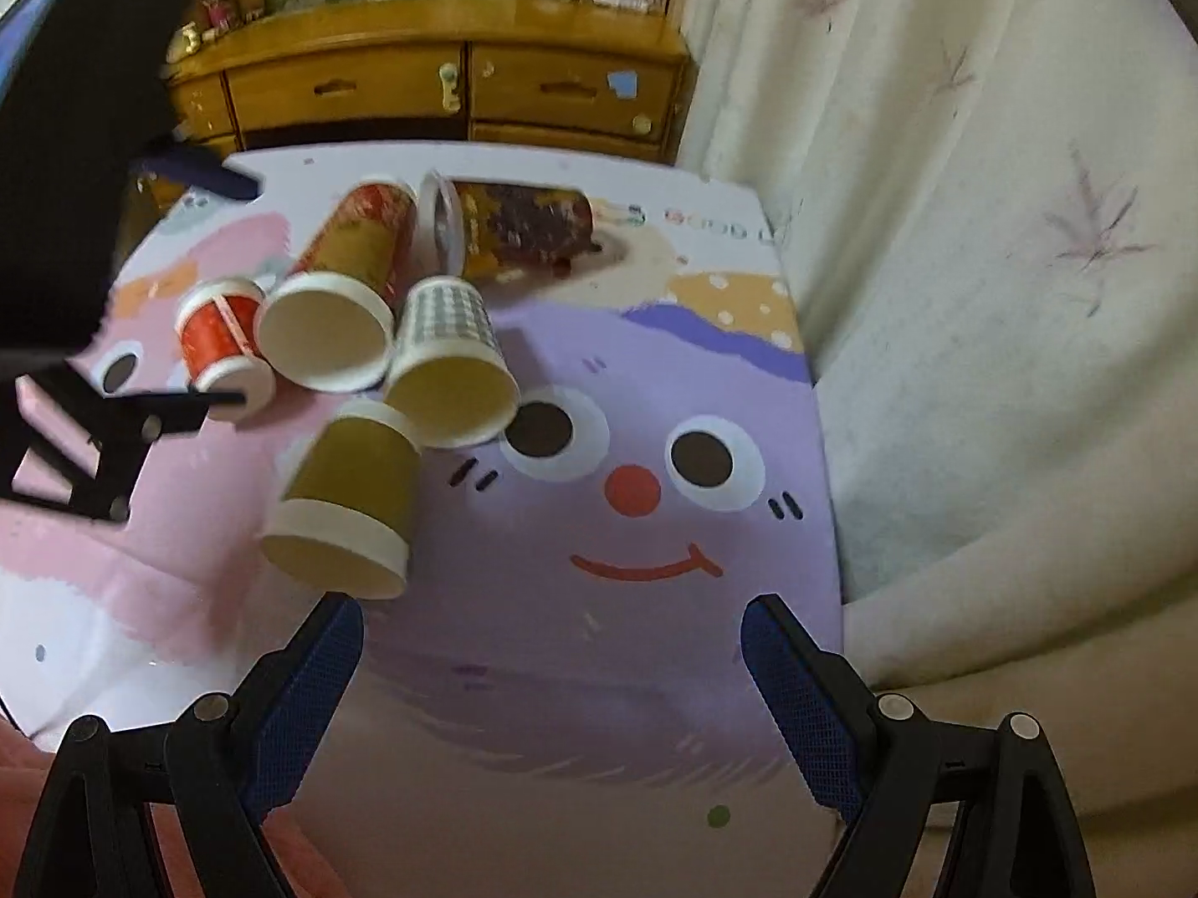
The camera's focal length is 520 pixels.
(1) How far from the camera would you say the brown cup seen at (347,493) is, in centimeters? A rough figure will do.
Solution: 24 centimeters.
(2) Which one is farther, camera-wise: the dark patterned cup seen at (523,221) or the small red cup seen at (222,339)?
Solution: The dark patterned cup.
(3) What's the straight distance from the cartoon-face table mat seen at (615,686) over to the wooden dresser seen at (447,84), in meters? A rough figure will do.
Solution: 1.20 meters.
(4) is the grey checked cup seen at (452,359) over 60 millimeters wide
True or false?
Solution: True.
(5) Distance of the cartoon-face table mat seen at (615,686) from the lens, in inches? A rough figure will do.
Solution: 11 inches.
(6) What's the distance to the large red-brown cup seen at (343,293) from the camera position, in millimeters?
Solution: 273 millimeters.
